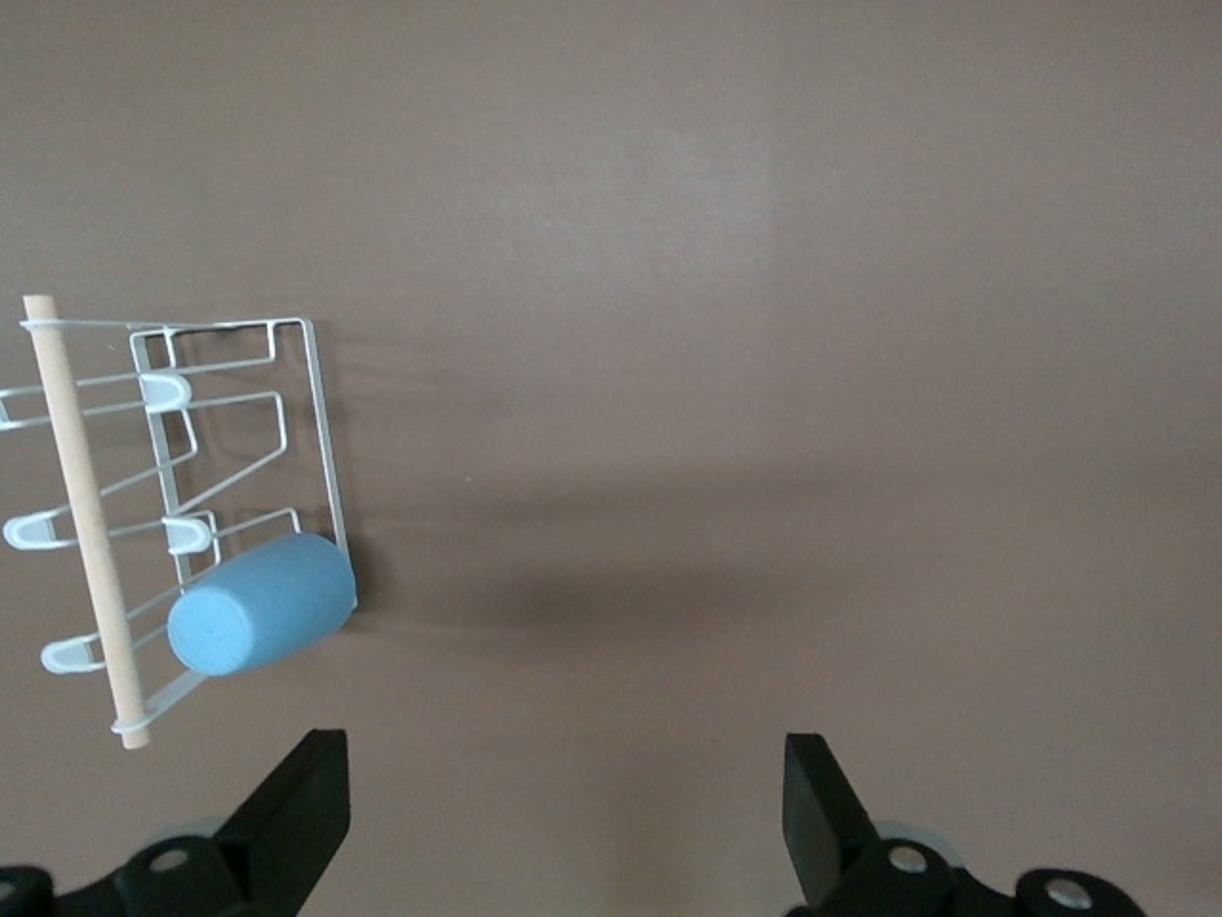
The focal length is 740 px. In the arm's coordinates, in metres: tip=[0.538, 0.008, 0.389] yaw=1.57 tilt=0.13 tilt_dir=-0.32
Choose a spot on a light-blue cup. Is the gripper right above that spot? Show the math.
Light-blue cup: at (273, 600)
Where the gripper would land: (624, 441)
Offset right in the image ≈ -0.208 m
Offset up in the image ≈ -0.072 m
Image right, in the arm's axes = (cos(yaw), sin(yaw)) = (cos(1.57), sin(1.57)) = (0.001, 1.000)
Image up, in the arm's axes = (-sin(yaw), cos(yaw)) = (-1.000, 0.001)
Move = offset right · image right + offset up · image up = -0.208 · (0.001, 1.000) + (-0.072) · (-1.000, 0.001) = (0.072, -0.208) m
Target = tip + move = (0.538, 0.008) + (0.072, -0.208) = (0.610, -0.200) m
Distance to move = √(0.072² + (-0.208)²) = 0.220 m
Lined up (within 0.02 m)? 0.220 ≥ 0.02, so no
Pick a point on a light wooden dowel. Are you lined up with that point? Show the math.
Light wooden dowel: at (41, 306)
Where the gripper would land: (624, 441)
Offset right in the image ≈ -0.286 m
Offset up in the image ≈ 0.102 m
Image right, in the arm's axes = (cos(yaw), sin(yaw)) = (cos(1.57), sin(1.57)) = (0.001, 1.000)
Image up, in the arm's axes = (-sin(yaw), cos(yaw)) = (-1.000, 0.001)
Move = offset right · image right + offset up · image up = -0.286 · (0.001, 1.000) + 0.102 · (-1.000, 0.001) = (-0.102, -0.286) m
Target = tip + move = (0.538, 0.008) + (-0.102, -0.286) = (0.436, -0.278) m
Distance to move = √((-0.102)² + (-0.286)²) = 0.304 m
Lined up (within 0.02 m)? 0.304 ≥ 0.02, so no
